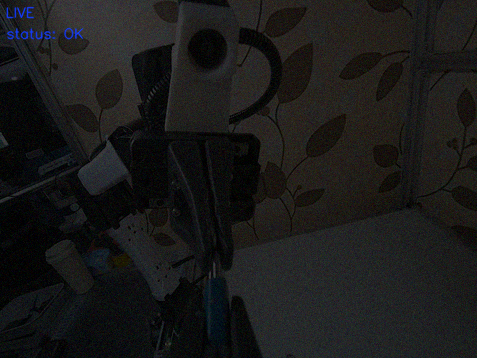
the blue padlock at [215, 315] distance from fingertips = 18 mm
